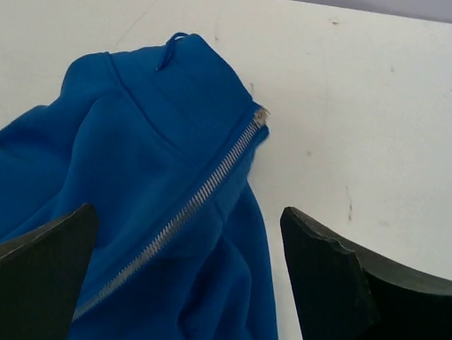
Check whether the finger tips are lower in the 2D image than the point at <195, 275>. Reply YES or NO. NO.
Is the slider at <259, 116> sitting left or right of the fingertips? right
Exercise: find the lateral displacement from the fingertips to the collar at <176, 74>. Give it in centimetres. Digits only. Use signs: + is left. 1.5
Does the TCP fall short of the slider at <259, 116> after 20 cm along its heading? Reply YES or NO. NO.
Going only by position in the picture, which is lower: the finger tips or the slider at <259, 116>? The finger tips.
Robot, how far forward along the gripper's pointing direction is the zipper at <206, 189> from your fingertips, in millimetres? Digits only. 62
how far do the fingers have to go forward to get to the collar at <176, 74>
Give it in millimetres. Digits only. 146
